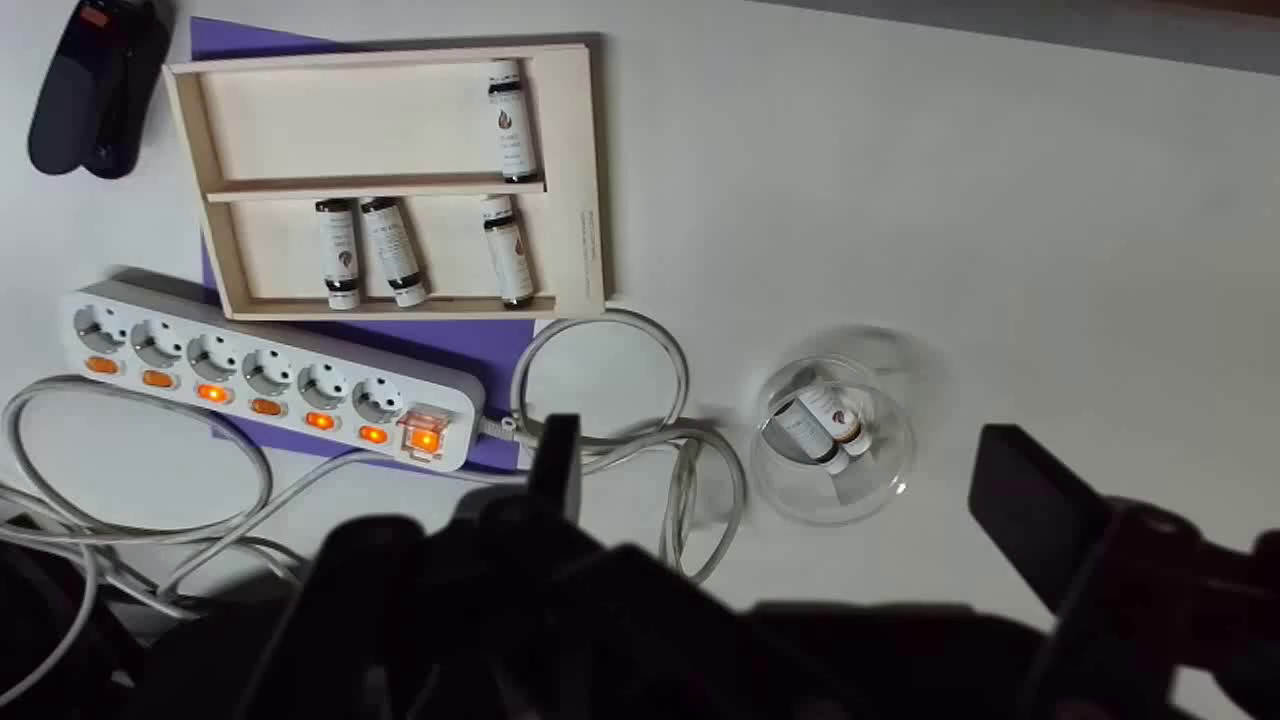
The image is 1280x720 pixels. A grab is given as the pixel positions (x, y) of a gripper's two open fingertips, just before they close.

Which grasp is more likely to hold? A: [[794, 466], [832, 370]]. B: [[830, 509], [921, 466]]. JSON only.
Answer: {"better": "A", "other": "misses"}

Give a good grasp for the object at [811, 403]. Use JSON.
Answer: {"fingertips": [[790, 459], [869, 401]]}

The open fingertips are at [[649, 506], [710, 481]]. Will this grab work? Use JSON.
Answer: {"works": true}

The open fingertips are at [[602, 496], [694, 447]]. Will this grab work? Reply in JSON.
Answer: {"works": false, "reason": "slips"}

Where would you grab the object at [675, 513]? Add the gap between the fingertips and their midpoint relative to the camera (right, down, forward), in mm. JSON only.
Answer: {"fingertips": [[593, 473], [701, 472]], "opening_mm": 90, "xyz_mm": [3, 91, 610]}

